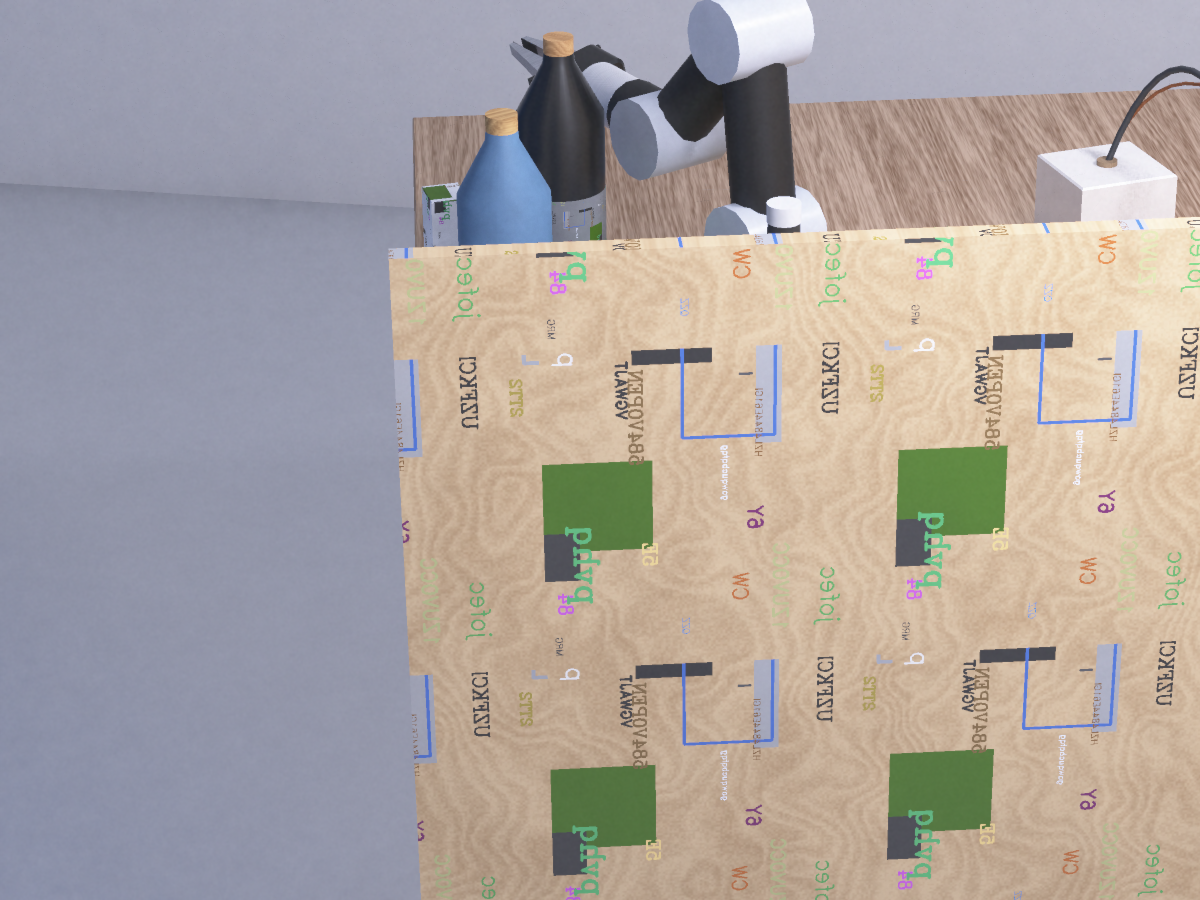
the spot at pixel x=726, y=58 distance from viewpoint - 3.05m
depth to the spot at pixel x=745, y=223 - 3.10m
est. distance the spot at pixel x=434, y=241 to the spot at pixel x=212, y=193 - 2.60m
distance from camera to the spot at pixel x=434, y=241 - 3.06m
